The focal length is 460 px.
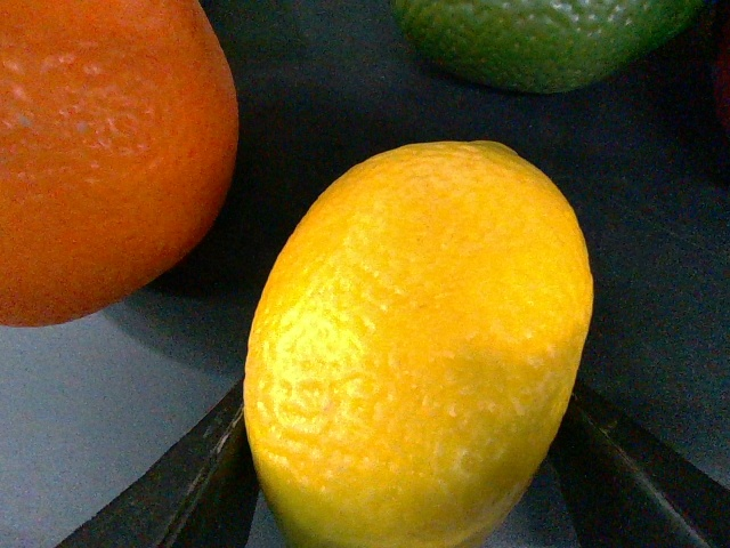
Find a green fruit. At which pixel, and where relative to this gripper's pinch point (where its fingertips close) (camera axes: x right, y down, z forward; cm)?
(536, 41), offset (2.9, -7.3, -0.5)

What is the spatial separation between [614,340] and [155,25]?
12.7 cm

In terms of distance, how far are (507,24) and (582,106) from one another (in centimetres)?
5.2

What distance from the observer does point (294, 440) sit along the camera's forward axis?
2.63 inches

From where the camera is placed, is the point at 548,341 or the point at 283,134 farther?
the point at 283,134

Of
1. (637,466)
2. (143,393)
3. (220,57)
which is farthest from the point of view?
(143,393)

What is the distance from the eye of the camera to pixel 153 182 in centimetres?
8.3

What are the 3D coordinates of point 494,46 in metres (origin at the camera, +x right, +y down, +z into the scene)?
(0.029, -0.052, 0.100)

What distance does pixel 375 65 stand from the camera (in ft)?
0.477

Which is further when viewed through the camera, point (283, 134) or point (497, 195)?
point (283, 134)

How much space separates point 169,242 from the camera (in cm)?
9.4

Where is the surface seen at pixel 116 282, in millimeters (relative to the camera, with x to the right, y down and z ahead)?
(-50, 1, 91)

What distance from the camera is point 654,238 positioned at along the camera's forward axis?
0.412 feet

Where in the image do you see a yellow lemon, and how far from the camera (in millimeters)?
(423, 354), 64 millimeters

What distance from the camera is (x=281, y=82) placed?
0.487 feet

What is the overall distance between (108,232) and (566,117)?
0.124m

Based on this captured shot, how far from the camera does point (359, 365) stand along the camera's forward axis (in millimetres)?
65

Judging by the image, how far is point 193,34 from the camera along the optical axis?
0.087 m

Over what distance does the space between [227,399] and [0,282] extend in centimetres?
4.3
